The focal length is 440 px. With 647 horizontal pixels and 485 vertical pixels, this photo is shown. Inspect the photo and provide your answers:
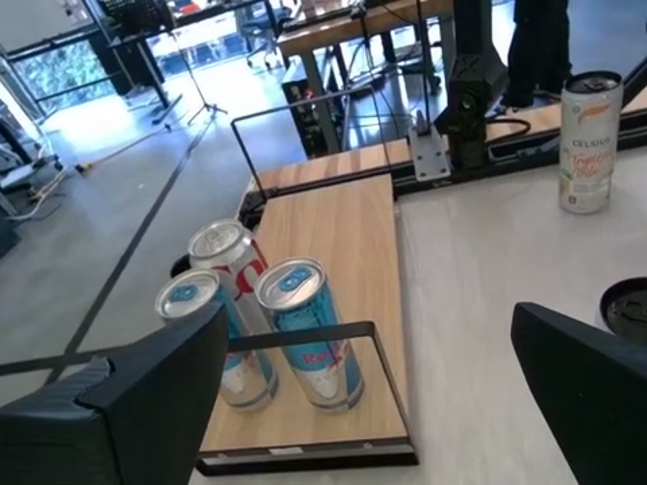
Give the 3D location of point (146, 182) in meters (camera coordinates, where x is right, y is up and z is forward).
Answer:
(-1.305, 0.442, 3.227)

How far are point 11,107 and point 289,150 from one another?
8.342ft

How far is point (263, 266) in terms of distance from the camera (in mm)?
429

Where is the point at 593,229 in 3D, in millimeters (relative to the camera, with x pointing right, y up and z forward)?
(320, 15, 508)

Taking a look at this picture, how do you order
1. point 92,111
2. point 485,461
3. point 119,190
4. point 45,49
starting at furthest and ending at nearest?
point 92,111 → point 45,49 → point 119,190 → point 485,461

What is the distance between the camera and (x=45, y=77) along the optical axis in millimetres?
4078

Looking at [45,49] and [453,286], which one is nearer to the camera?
[453,286]

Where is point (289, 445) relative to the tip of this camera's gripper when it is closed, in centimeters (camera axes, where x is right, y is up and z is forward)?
(-4.0, -14.9, 25.1)

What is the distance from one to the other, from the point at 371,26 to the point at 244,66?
3.200 metres

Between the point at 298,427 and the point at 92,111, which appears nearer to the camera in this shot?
the point at 298,427

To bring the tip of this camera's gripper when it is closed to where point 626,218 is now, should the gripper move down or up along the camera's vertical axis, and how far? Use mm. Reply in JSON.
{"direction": "up", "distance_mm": 48}

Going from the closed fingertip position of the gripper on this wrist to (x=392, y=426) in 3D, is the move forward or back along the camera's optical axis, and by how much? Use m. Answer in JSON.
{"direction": "forward", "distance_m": 0.236}

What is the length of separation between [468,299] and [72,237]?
9.806 feet

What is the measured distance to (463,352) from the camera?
0.432 m

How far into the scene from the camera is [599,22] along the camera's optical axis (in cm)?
299.7

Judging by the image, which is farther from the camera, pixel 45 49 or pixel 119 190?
pixel 45 49

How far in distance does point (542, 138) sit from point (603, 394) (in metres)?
0.676

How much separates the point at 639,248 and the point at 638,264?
0.027m

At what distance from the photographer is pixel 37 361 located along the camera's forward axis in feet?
6.396

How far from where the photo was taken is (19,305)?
7.819 ft

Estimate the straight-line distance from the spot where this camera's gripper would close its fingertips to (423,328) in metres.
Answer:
0.379

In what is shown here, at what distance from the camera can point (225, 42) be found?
14.180 feet

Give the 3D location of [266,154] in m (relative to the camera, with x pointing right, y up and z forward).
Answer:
(-0.387, 0.597, 2.967)

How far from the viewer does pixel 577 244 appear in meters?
0.497

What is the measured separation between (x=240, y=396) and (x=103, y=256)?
2471 millimetres

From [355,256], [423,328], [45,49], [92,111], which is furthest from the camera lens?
[92,111]

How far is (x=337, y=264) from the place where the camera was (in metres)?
0.526
